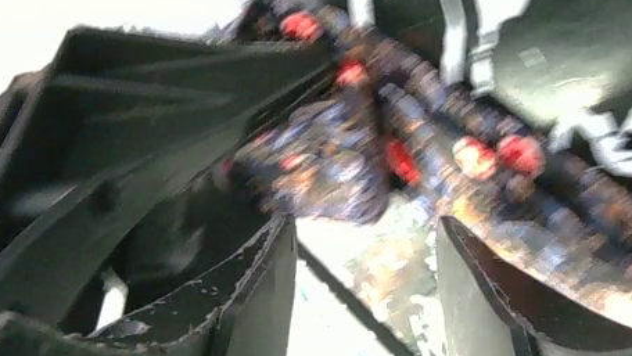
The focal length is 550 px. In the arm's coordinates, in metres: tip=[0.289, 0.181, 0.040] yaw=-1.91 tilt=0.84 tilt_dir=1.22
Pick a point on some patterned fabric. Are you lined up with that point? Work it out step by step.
Patterned fabric: at (548, 211)
Where the gripper would land if lowered vertically: (437, 170)
Gap right in the image ~ 0.034 m
Gap up in the image ~ 0.012 m, ignoring height (the point only appears below the landing spot because of the viewpoint)
Image right, in the arm's axes = (cos(yaw), sin(yaw)) = (cos(-1.91), sin(-1.91)) = (-0.333, -0.943)
Image up, in the arm's axes = (-sin(yaw), cos(yaw)) = (0.943, -0.333)
Move = gap right * image right + gap up * image up = 0.034 * (-0.333, -0.943) + 0.012 * (0.943, -0.333) = (0.000, -0.036) m
New position = tip + move = (0.289, 0.181) + (0.000, -0.036) = (0.289, 0.145) m
Length of the move = sqrt(0.000**2 + (-0.036)**2) = 0.036 m
Lined up (within 0.02 m)? 0.036 >= 0.02, so no
